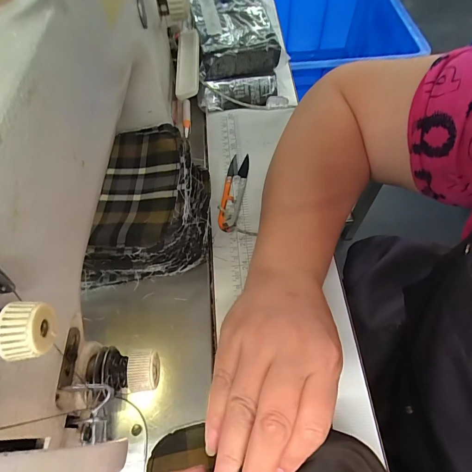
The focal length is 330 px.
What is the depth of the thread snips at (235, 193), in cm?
35.7
